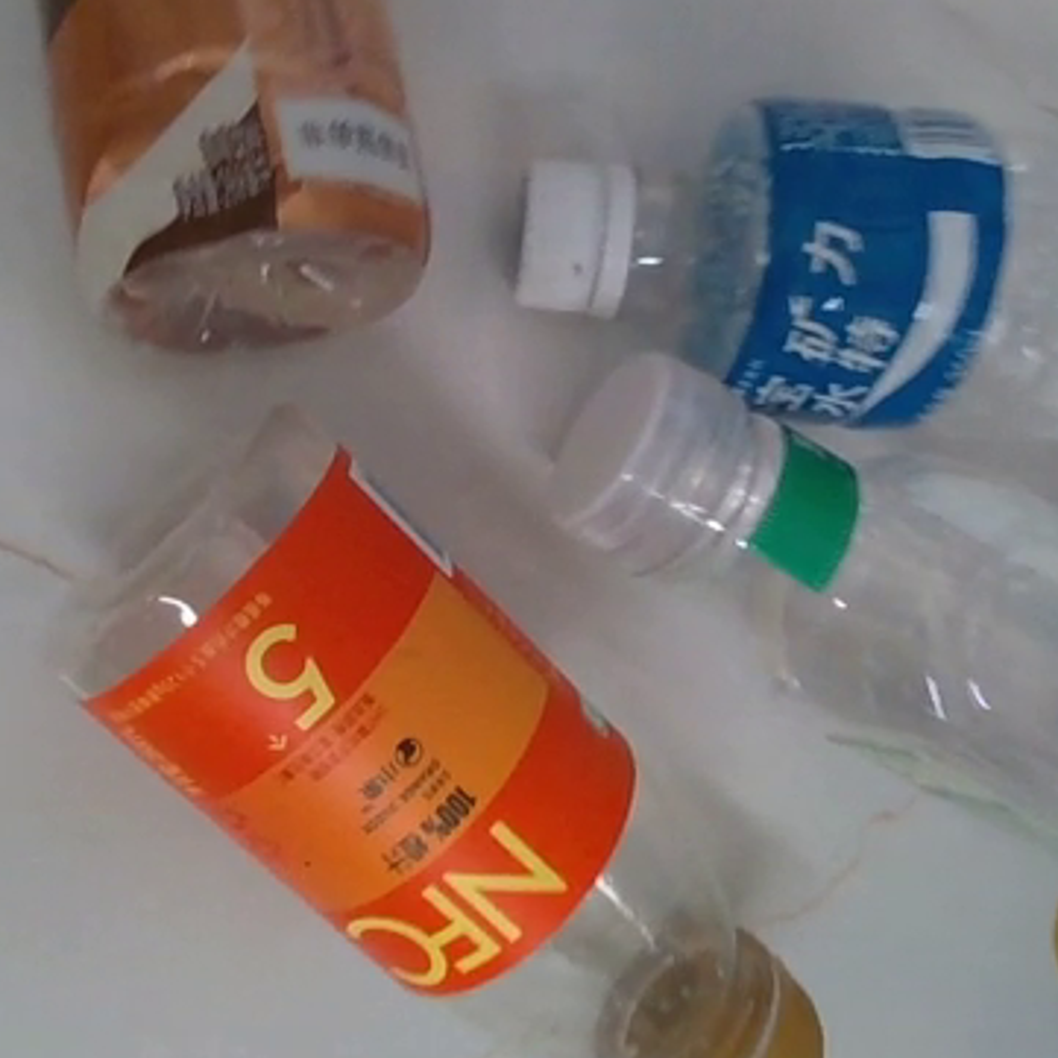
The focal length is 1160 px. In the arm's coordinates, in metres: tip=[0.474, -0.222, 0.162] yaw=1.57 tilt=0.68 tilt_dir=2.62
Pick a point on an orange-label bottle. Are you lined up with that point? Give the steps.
Orange-label bottle: at (356, 713)
Where the gripper would land if it went straight down: (284, 773)
Offset right in the picture ≈ 0.010 m
Offset up in the picture ≈ 0.008 m
Picture right, in the arm's axes = (cos(yaw), sin(yaw)) = (cos(1.57), sin(1.57)) = (0.001, 1.000)
Picture up, in the arm's axes = (-sin(yaw), cos(yaw)) = (-1.000, 0.001)
Move = offset right × picture right + offset up × picture up = 0.010 × (0.001, 1.000) + 0.008 × (-1.000, 0.001) = (-0.008, 0.010) m
New position = tip + move = (0.474, -0.222) + (-0.008, 0.010) = (0.466, -0.212) m
Distance to move = √((-0.008)² + 0.010²) = 0.013 m
Lined up (within 0.02 m)? 0.013 < 0.02, so yes
